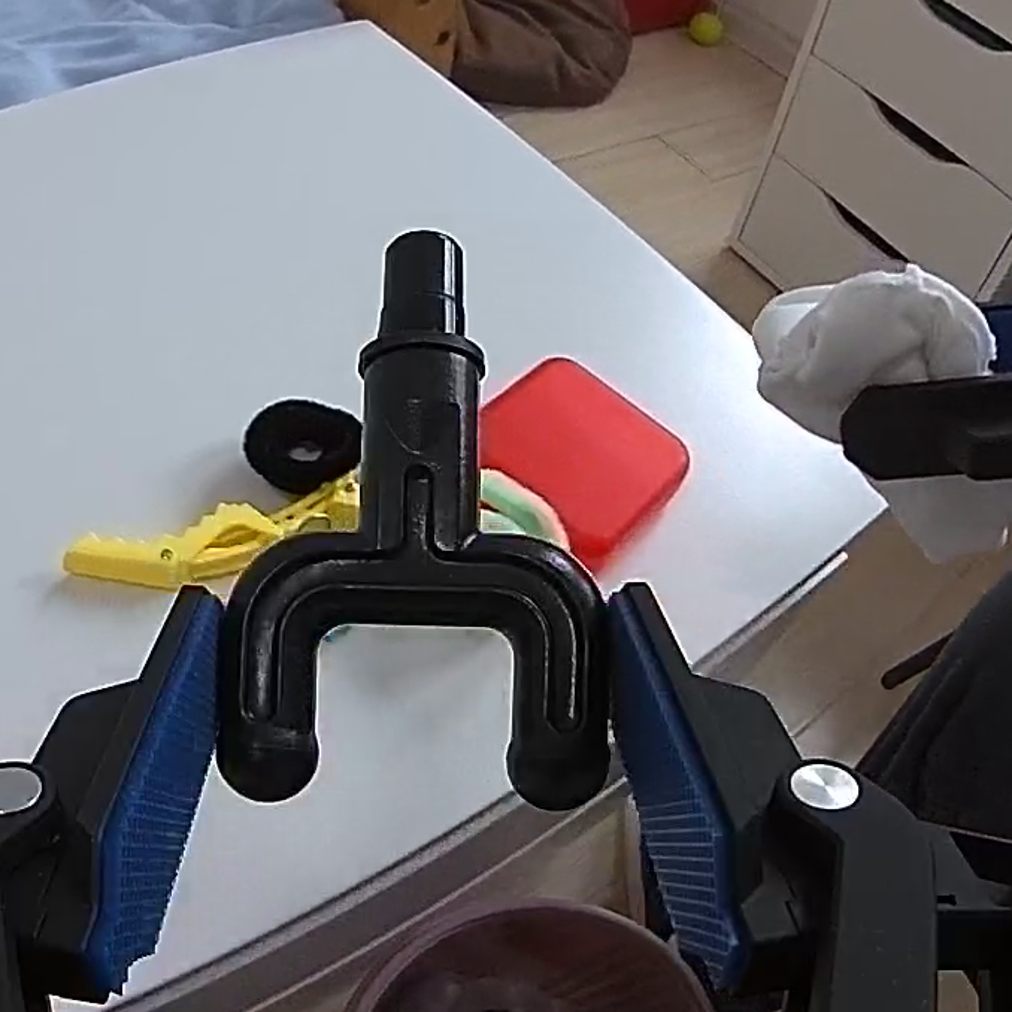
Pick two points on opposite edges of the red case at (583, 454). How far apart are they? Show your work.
Real size ~ 6.1 cm
Opposite edges: (511, 385), (646, 516)
Apparent size = sqrt((646 - 511)**2 + (516 - 385)**2) = 188 px
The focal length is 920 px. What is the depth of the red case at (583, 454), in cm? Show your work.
Depth = focal length * real size / apparent size = 920 * 6.1 / 188 = 29.9 cm
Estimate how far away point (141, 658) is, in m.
0.24
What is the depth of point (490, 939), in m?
0.49
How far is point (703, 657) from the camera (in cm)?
26.4
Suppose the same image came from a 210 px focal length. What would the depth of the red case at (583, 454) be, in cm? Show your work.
Depth = focal length * real size / apparent size = 210 * 6.1 / 188 = 6.8 cm
